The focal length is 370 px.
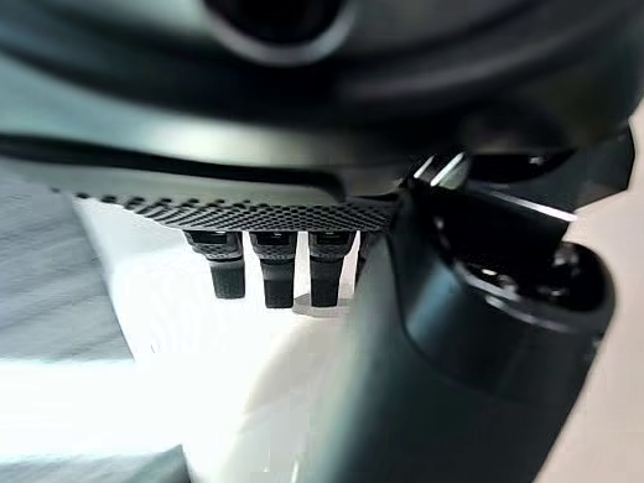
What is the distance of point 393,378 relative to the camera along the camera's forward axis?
0.06 meters

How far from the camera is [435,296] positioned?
0.182 feet

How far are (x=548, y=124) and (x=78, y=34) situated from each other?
0.203 feet

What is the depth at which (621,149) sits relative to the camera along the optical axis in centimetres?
6.5

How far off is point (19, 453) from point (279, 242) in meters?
0.62

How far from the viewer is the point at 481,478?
0.06 m

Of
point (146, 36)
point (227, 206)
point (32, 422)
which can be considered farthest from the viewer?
point (32, 422)

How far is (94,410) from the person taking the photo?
53.9 cm

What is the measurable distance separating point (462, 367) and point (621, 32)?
0.157ft

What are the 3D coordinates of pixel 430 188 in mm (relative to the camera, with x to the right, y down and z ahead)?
(18, -9, 64)

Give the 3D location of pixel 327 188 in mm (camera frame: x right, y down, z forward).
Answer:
(1, -9, 66)

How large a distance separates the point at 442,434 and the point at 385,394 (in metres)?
0.01

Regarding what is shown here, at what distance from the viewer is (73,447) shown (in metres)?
0.52

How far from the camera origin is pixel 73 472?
19.98 inches

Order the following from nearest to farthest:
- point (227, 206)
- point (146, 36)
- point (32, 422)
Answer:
point (146, 36)
point (227, 206)
point (32, 422)

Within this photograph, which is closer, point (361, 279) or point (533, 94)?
point (533, 94)

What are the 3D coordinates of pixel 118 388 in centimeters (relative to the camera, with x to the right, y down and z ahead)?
(-30.7, 22.1, 55.6)

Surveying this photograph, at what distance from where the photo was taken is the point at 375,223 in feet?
0.28

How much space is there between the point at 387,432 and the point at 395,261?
30 millimetres

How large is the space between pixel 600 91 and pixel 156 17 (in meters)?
0.06

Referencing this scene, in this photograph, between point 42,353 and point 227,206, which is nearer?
point 227,206

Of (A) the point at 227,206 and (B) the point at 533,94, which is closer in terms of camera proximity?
(B) the point at 533,94

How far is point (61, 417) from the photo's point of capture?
52.5cm
